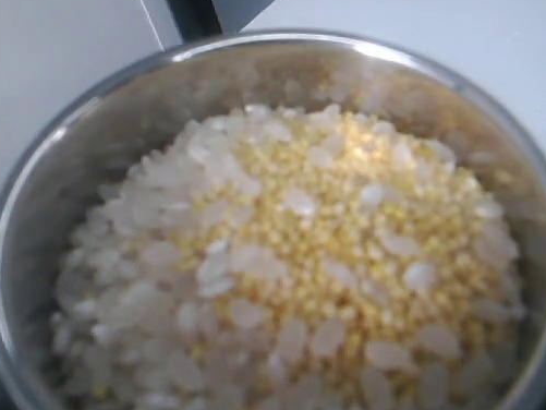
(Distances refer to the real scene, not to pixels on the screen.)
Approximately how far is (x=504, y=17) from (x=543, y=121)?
0.182m

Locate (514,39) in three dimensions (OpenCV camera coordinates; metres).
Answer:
(0.234, -0.160, 0.514)

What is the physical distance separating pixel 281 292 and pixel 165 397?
0.072 feet

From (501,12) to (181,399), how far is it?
59.0cm

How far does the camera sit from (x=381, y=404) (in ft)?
0.235

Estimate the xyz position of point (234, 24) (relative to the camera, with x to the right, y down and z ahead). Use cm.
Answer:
(-7.0, -32.9, 96.6)

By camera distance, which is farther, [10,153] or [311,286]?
[10,153]

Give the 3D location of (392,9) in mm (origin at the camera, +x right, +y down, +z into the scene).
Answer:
(142, -231, 624)

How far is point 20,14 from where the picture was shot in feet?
2.551

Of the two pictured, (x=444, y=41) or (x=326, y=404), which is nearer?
(x=326, y=404)

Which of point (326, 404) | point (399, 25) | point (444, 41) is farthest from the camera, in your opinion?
point (399, 25)

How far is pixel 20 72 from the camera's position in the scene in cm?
81.8

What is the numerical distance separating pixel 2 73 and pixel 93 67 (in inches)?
6.03

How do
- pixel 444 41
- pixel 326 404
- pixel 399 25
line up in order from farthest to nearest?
pixel 399 25
pixel 444 41
pixel 326 404

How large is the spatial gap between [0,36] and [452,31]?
0.621m

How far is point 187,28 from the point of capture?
1013 millimetres

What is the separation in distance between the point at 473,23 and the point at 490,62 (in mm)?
82

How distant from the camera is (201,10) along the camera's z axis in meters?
0.988

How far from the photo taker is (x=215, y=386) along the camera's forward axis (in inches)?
2.99

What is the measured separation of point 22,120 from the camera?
856mm

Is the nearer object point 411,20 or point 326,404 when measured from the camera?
point 326,404

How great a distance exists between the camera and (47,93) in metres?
0.870

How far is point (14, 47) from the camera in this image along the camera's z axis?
2.605 feet
